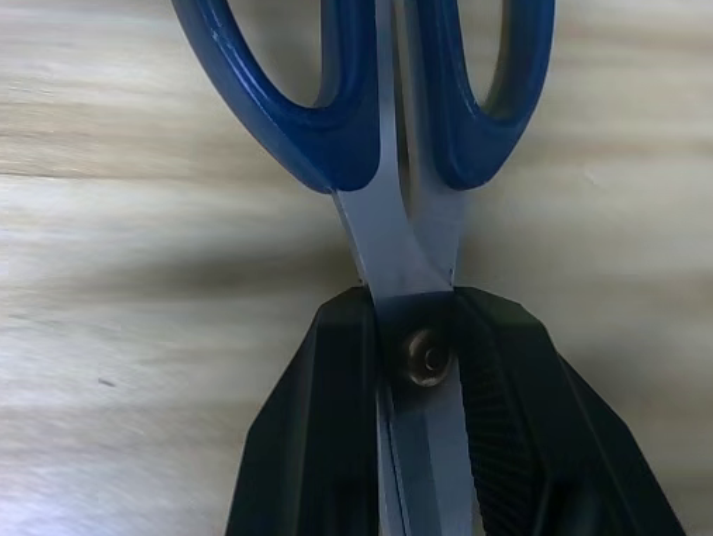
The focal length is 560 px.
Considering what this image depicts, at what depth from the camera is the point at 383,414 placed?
95mm

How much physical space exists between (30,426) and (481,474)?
0.246ft

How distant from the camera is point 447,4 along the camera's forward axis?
3.72 inches

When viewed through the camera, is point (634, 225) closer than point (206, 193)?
No

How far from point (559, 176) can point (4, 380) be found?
0.115 metres

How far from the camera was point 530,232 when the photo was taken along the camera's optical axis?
0.118m

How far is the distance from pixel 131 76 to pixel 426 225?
6.3cm

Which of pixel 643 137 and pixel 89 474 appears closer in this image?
pixel 89 474

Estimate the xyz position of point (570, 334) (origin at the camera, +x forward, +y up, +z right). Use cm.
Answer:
(11.8, -1.4, 4.6)

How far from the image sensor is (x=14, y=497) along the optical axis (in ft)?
0.307

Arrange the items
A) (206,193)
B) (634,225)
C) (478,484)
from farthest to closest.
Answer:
1. (634,225)
2. (206,193)
3. (478,484)

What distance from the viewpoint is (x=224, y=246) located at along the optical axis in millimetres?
103

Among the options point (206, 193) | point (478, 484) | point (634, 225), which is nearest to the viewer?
point (478, 484)

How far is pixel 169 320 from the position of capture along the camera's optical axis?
0.334ft

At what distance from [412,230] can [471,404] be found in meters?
0.030

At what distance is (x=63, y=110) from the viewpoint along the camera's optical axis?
10.2cm

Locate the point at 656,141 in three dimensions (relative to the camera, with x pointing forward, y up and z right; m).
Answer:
(0.130, 0.030, 0.072)

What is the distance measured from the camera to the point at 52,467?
9.5 cm

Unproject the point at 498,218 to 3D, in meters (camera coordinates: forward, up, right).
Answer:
(0.116, 0.010, 0.030)

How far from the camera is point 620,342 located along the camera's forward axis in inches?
4.76
